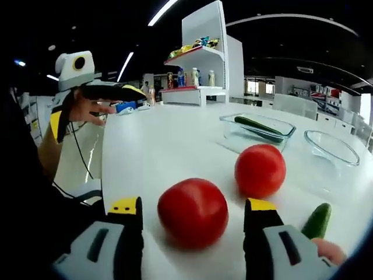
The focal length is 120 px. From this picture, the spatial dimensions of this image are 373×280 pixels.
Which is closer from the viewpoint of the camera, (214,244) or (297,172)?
(214,244)

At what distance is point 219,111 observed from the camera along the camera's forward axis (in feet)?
2.537

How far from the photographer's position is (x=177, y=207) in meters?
0.082

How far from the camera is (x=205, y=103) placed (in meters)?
0.993

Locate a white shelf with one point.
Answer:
(201, 70)

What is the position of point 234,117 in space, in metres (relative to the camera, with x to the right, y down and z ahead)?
(0.122, -0.068, 0.357)

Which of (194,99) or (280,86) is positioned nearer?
(194,99)

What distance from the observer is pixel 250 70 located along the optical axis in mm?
5321

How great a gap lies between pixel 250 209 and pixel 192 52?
1208 mm

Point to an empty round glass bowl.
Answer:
(331, 146)

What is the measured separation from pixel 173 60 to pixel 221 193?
143.5 cm

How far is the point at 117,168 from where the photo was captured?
0.219 metres

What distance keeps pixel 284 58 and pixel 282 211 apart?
571.8cm

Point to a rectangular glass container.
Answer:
(278, 129)

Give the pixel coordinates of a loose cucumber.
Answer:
[317, 220]

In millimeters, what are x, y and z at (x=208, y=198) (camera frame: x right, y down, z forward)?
(11, 46, 89)

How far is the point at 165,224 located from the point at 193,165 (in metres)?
0.149

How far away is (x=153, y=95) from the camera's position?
123.4 cm

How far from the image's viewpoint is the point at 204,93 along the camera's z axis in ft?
3.175

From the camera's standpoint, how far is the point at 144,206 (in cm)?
13.9
